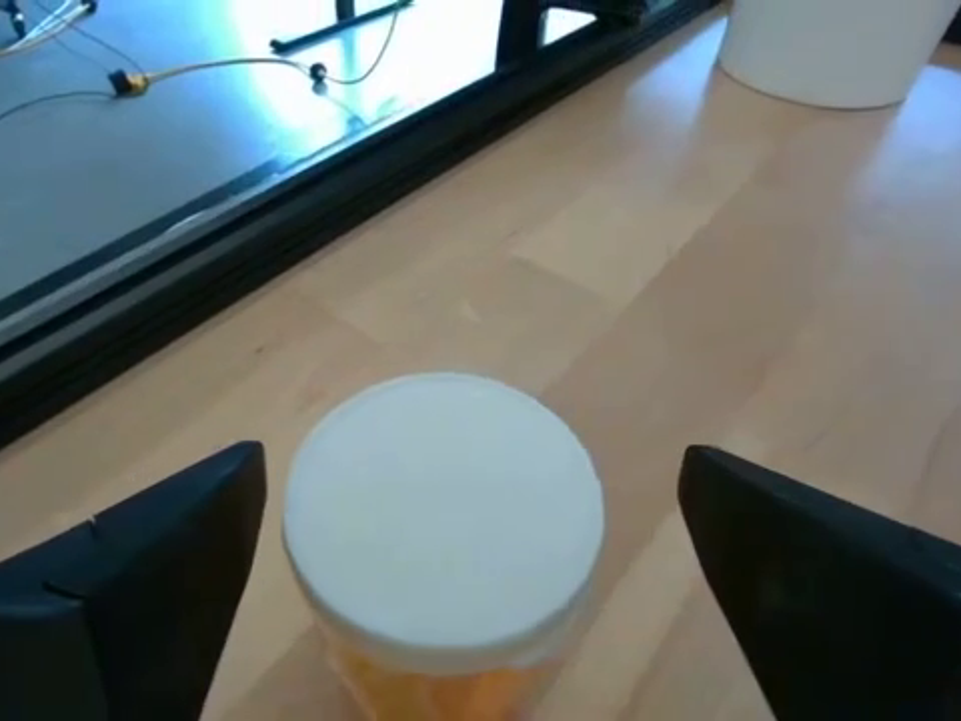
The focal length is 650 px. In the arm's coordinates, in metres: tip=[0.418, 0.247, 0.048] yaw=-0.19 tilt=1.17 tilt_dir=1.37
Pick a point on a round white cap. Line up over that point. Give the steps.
Round white cap: at (447, 525)
Where the gripper would land: (474, 479)
Error right in the image ≈ -0.006 m
Error up in the image ≈ -0.017 m
Image right, in the arm's axes = (cos(yaw), sin(yaw)) = (cos(-0.19), sin(-0.19)) = (0.982, -0.189)
Image up, in the arm's axes = (-sin(yaw), cos(yaw)) = (0.189, 0.982)
Move = error right × image right + error up × image up = -0.006 × (0.982, -0.189) + (-0.017) × (0.189, 0.982) = (-0.009, -0.016) m
New position = tip + move = (0.418, 0.247) + (-0.009, -0.016) = (0.409, 0.231) m
Distance to move = √((-0.009)² + (-0.016)²) = 0.018 m
Lined up already (within 0.02 m)? 0.018 < 0.02, so yes
